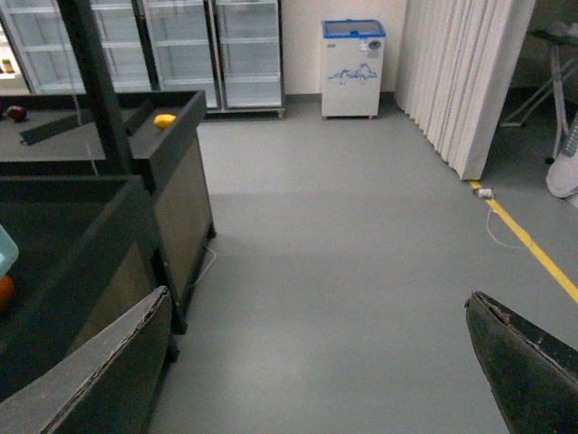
please estimate depth for point (59, 375)
Roughly is fine. Write numbers in words. Answer: three inches
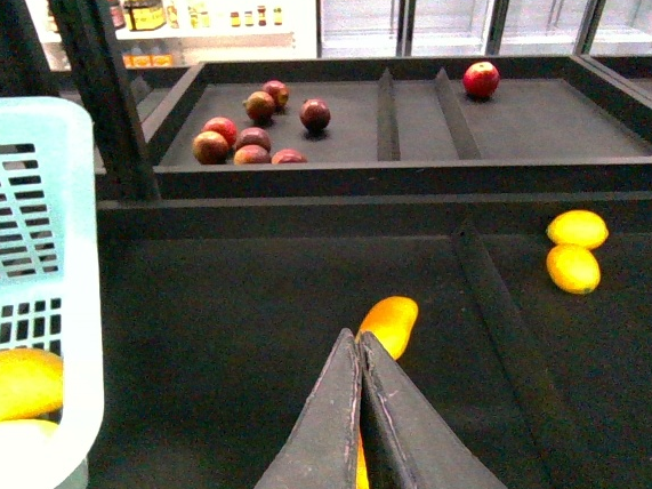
please estimate depth for the orange-yellow mango at (389, 322)
Roughly is fine. Write numbers in words. Answer: twenty-three inches
